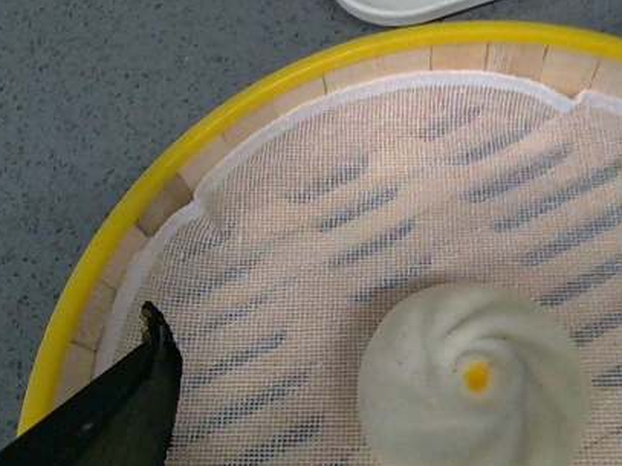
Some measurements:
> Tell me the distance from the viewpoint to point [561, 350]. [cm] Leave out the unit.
14.1
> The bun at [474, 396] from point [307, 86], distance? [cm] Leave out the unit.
10.1
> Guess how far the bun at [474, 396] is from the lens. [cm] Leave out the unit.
13.3
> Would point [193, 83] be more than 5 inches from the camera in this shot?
Yes.
